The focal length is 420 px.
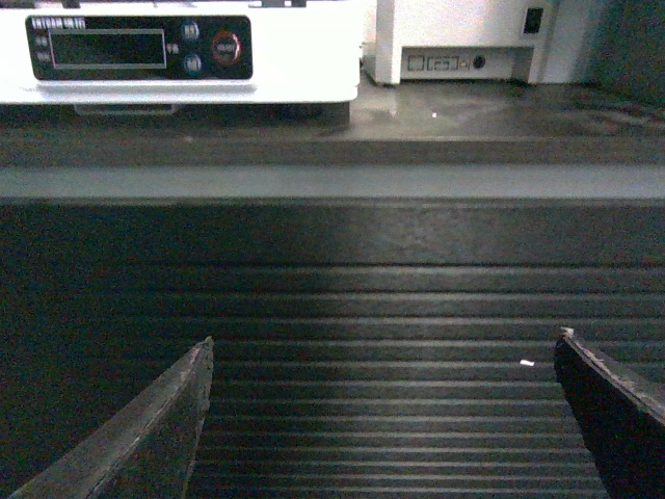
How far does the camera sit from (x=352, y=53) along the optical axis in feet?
0.860

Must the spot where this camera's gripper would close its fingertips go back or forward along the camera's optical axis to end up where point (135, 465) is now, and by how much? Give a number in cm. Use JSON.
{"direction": "back", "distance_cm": 3.1}

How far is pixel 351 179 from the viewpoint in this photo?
26.7cm

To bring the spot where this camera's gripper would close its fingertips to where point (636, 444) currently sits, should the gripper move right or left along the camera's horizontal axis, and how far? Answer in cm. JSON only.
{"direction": "right", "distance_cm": 4.4}

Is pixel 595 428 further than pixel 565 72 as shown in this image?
No

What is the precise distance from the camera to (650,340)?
321 mm

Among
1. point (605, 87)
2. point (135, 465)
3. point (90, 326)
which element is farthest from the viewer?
point (605, 87)

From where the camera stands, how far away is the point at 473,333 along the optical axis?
0.324m

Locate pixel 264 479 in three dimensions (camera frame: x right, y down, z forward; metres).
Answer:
(-0.072, 0.216, 0.405)

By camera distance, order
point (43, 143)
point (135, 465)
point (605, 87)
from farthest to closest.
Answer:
point (605, 87), point (43, 143), point (135, 465)

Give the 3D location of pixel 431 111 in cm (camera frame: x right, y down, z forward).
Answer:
(7.3, -11.3, 32.7)

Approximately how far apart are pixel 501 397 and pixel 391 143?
0.238m

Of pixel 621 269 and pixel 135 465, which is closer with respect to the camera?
pixel 135 465

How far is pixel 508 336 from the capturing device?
0.324 meters

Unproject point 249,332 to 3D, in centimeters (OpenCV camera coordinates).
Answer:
(-6.8, 5.8, 32.2)

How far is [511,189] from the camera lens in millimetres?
270

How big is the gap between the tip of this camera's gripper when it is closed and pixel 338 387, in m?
0.265

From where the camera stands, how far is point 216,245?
286 mm

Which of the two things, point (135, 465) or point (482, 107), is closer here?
point (135, 465)

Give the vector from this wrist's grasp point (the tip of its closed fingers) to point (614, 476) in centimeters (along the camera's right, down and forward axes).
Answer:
(4.5, 2.0, -2.0)

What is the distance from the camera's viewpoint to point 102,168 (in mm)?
266

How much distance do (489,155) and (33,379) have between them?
15.27 inches

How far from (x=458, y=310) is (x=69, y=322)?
29.3 centimetres

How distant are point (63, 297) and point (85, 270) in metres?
0.032

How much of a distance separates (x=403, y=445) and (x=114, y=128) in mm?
349

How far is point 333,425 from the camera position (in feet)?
1.224

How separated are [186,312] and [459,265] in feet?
0.665
